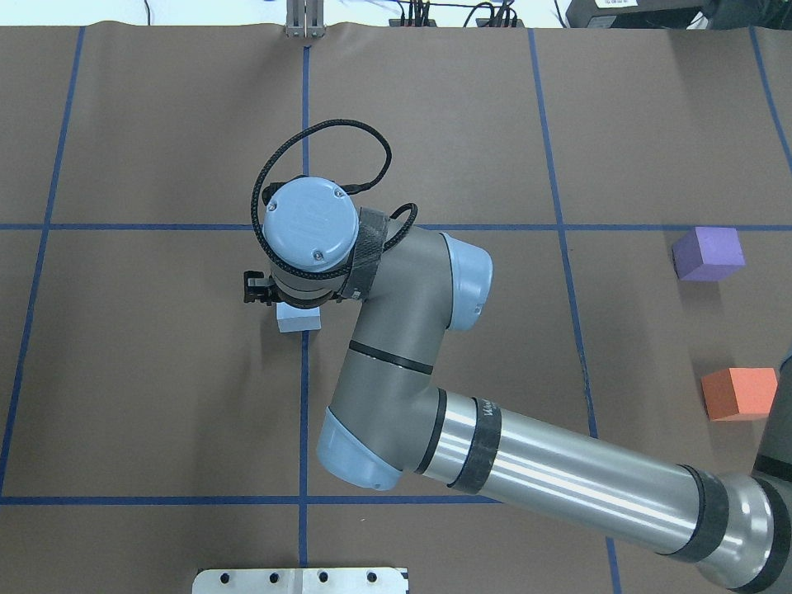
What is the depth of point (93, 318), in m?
0.843
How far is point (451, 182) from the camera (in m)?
0.932
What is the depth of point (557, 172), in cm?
93.7
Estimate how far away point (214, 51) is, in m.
1.024
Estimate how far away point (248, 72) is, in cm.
100.8
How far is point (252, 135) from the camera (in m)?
0.960
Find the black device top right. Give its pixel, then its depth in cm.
(582, 14), 115.0 cm
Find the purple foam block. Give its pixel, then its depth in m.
(711, 254), 0.822 m
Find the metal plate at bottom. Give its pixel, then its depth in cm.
(205, 580), 70.9 cm
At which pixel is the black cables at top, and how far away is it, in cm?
(412, 14), 112.5 cm
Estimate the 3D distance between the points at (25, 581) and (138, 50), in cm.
84.7
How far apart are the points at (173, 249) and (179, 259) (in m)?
0.019
